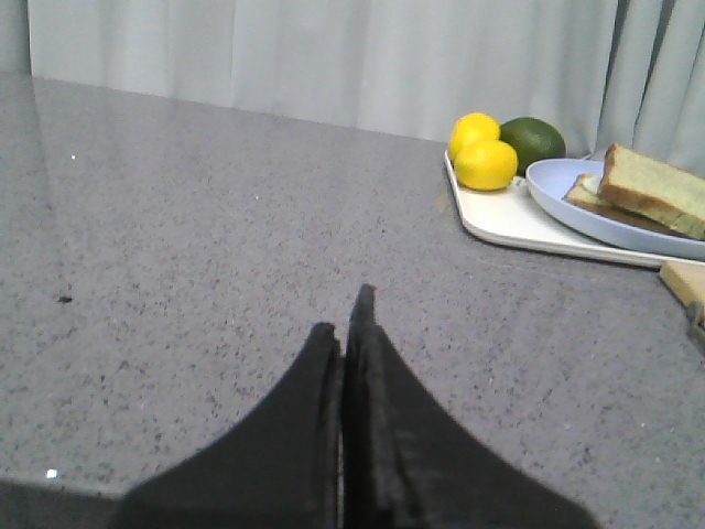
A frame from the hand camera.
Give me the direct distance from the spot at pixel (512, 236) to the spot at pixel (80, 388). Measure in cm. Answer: 34.5 centimeters
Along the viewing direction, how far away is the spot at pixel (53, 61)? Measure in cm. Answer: 76.7 centimeters
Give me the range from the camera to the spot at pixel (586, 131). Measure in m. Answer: 0.767 meters
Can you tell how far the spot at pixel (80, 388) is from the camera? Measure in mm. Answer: 260 millimeters
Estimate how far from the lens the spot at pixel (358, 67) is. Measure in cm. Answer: 74.9 centimeters
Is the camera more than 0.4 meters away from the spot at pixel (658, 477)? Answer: No
